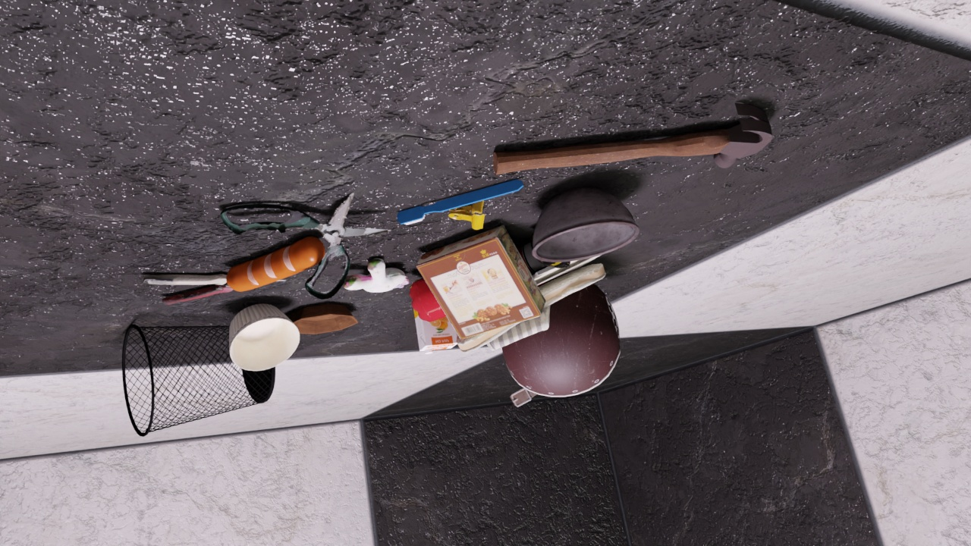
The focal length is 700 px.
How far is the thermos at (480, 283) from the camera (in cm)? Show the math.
Edges: (457, 251), (502, 325)
Physical size parallel to the image plane ≈ 13.8 cm
Size in the image = √((502 − 457)² + (325 − 251)²) = 87 px
Distance = focal length × physical size / size in the image = 700 × 13.8 / 87 = 111.0 cm
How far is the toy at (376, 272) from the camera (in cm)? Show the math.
Edges: (345, 282), (409, 282)
Physical size parallel to the image plane ≈ 10.0 cm
Size in the image = 409 − 345 = 64 px
Distance = focal length × physical size / size in the image = 700 × 10.0 / 64 = 109.4 cm
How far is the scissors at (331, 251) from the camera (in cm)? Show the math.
Edges: (222, 205), (334, 295)
Physical size parallel to the image plane ≈ 17.9 cm
Size in the image = √((334 − 222)² + (295 − 205)²) = 144 px
Distance = focal length × physical size / size in the image = 700 × 17.9 / 144 = 87.0 cm
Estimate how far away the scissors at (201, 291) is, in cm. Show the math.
Edges: (144, 281), (227, 280)
Physical size parallel to the image plane ≈ 12.1 cm
Size in the image = √((227 − 144)² + (281 − 280)²) = 83 px
Distance = focal length × physical size / size in the image = 700 × 12.1 / 83 = 102.0 cm
